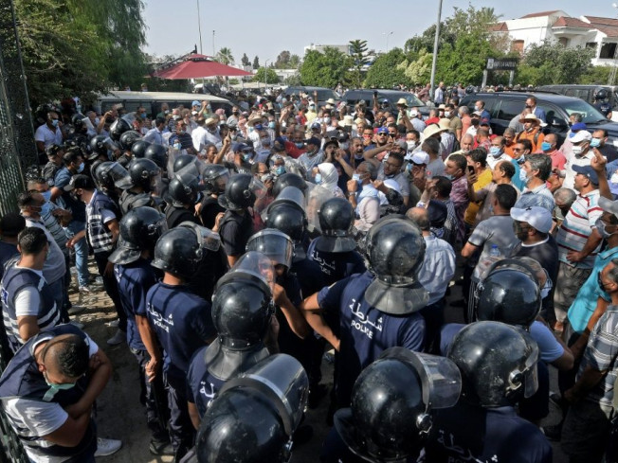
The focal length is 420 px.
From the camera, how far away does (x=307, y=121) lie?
43.4ft

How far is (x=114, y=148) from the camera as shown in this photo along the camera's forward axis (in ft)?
25.0

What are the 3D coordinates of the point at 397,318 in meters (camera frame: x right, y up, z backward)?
(0.52, -0.51, -2.45)

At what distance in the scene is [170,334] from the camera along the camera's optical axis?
109 inches

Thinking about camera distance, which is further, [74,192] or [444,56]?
[444,56]

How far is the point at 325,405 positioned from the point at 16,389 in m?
2.60

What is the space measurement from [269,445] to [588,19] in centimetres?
8022

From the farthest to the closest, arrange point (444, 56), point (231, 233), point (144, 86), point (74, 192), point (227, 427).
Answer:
point (444, 56) → point (144, 86) → point (74, 192) → point (231, 233) → point (227, 427)

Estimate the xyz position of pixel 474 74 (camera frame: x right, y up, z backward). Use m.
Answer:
(11.30, 10.76, -28.74)

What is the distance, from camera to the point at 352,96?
1727 centimetres

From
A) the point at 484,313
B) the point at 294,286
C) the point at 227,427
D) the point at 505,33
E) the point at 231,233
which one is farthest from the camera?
the point at 505,33

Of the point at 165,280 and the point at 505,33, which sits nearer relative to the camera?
the point at 165,280

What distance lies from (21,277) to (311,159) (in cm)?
468

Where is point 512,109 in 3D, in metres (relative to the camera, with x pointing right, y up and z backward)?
(5.59, 3.36, -11.57)

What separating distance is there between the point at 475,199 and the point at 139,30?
22908 millimetres

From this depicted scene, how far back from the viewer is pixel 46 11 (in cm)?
1095

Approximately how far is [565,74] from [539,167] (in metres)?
41.8

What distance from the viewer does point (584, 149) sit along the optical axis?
6.66 m

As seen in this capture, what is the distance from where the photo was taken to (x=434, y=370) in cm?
175

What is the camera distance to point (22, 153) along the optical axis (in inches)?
294

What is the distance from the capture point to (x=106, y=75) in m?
16.6

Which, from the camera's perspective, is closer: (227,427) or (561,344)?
(227,427)

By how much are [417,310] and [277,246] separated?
3.63 ft
